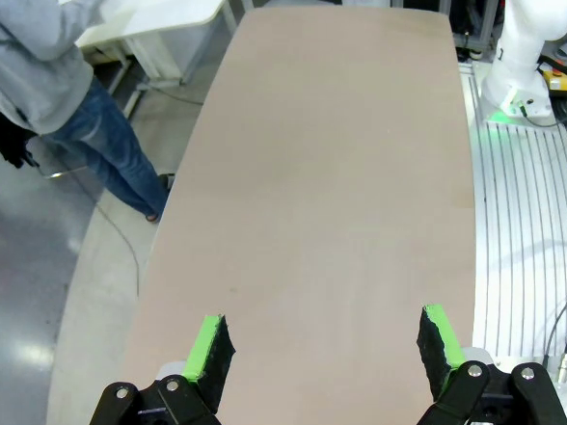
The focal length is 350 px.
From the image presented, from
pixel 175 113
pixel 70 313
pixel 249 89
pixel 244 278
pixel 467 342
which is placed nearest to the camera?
pixel 467 342

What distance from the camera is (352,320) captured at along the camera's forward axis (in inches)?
21.28

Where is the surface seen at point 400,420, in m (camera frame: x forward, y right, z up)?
(0.456, 0.181, -0.324)

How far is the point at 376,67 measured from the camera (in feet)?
2.502

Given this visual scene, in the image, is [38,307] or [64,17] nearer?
[64,17]

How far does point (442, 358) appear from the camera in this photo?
97 mm

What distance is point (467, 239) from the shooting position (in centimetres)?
55.8

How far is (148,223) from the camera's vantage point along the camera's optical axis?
6.006 feet

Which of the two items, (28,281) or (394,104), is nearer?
(394,104)

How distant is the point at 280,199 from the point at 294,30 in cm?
52.6

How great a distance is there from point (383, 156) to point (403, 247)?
0.188 m

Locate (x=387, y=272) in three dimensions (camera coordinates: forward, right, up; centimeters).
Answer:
(56.3, 17.3, -10.0)

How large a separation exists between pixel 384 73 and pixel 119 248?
5.403 ft

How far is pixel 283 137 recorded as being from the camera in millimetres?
722

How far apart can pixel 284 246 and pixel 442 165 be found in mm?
340

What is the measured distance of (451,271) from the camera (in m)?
0.541

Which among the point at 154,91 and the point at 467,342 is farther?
the point at 154,91

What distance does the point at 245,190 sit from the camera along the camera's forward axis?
68.4 centimetres

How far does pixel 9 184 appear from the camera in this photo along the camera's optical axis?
228.4cm

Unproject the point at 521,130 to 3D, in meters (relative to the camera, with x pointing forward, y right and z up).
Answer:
(0.784, 0.647, 0.225)

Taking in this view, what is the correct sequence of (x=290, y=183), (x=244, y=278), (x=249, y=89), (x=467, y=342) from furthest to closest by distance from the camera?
1. (x=249, y=89)
2. (x=290, y=183)
3. (x=244, y=278)
4. (x=467, y=342)

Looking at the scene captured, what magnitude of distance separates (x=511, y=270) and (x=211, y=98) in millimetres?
801

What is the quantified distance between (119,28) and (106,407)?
4.719 ft
